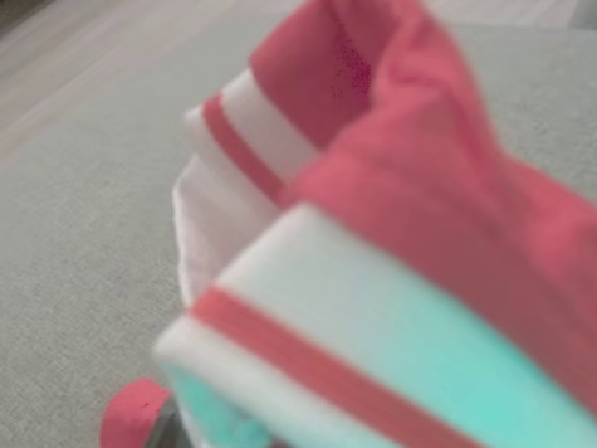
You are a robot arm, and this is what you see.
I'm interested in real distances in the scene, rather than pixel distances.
distance the point at 528,61 to the point at 190,0 = 145.5 centimeters
the point at 93,145 farther than the point at 528,61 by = 6.6 centimeters
the point at 167,88 depth value = 43.6 centimeters
depth of the point at 215,0 = 160.9 centimeters
the point at 190,0 vs the point at 541,128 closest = the point at 541,128
the point at 239,4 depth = 155.0 centimeters
